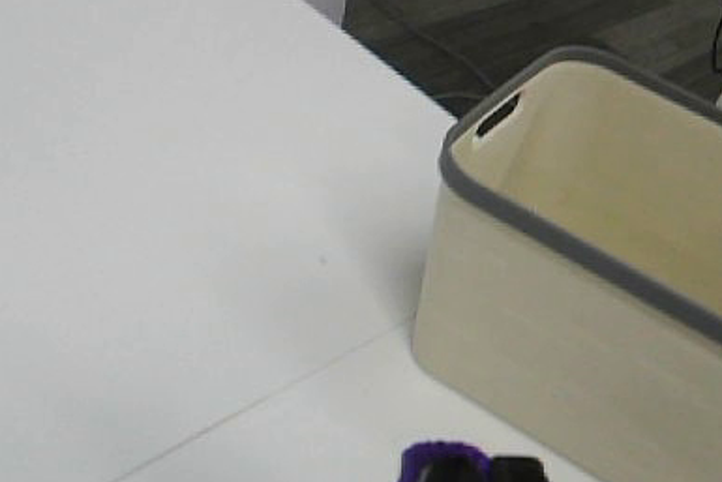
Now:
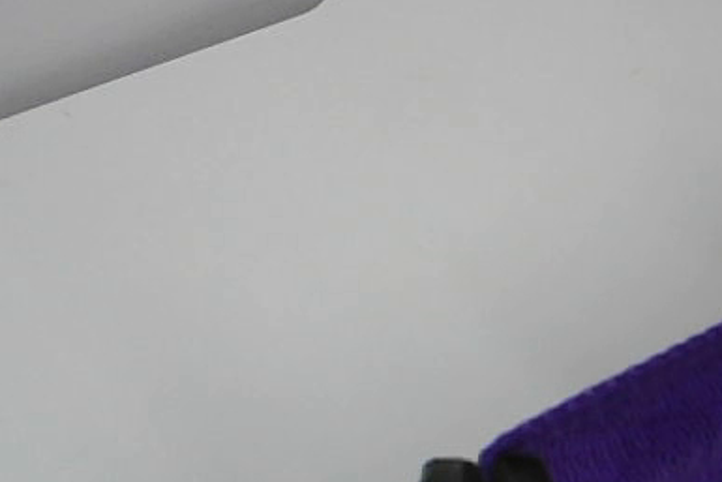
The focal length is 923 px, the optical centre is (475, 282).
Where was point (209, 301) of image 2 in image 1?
out of view
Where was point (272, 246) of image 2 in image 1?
out of view
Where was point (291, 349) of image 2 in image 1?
out of view
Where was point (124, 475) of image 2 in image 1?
out of view
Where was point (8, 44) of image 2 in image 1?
out of view
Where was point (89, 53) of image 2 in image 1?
out of view
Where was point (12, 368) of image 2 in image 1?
out of view
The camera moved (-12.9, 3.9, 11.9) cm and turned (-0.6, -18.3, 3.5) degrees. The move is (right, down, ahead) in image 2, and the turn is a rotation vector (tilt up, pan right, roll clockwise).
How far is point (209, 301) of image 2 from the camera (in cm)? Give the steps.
In image 1: out of view, so can't triangulate
Depth ~ 59.6 cm
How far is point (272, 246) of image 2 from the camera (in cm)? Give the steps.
In image 1: out of view, so can't triangulate
Depth ~ 62.8 cm
